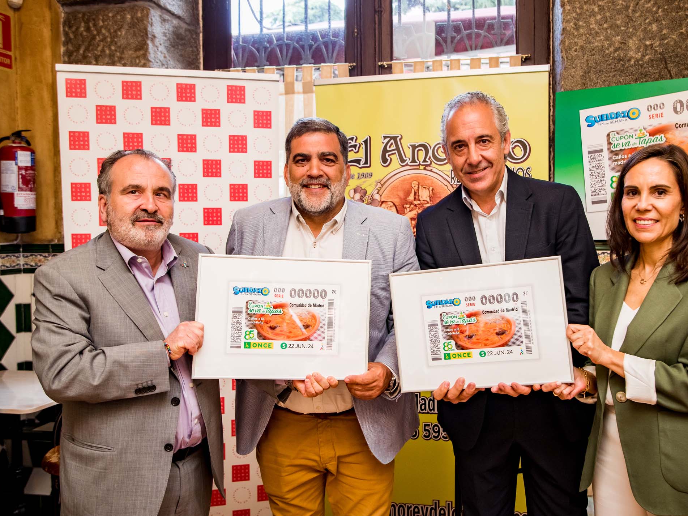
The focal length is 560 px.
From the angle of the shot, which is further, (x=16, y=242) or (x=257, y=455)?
(x=16, y=242)

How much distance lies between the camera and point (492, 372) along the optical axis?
6.00 ft

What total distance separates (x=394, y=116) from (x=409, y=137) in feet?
0.49

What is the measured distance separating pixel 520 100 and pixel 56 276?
8.05ft

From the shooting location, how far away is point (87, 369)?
1731mm

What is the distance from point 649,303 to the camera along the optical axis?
169 cm

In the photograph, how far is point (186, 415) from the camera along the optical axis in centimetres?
194

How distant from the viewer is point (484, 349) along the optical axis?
184 cm

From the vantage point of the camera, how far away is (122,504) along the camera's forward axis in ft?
5.92

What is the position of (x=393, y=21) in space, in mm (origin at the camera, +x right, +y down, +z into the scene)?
(345, -1619, 3831)

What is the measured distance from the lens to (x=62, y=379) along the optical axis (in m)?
1.73

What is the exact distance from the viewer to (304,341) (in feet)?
6.20

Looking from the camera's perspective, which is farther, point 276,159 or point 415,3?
point 415,3

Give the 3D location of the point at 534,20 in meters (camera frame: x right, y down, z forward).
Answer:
(1.24, -1.54, 3.58)

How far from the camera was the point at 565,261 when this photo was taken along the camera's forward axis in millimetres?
1970

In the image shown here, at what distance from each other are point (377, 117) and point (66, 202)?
5.72 feet

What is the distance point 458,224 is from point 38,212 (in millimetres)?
3055

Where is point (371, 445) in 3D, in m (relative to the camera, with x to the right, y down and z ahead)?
(0.10, 0.69, 2.06)

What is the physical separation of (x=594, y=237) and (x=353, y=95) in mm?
1586

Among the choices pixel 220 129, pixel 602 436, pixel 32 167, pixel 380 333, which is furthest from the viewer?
pixel 32 167

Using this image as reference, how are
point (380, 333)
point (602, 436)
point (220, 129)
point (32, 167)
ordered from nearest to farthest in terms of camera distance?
point (602, 436), point (380, 333), point (220, 129), point (32, 167)

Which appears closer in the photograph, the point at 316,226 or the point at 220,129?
the point at 316,226

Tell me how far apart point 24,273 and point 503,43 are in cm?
353
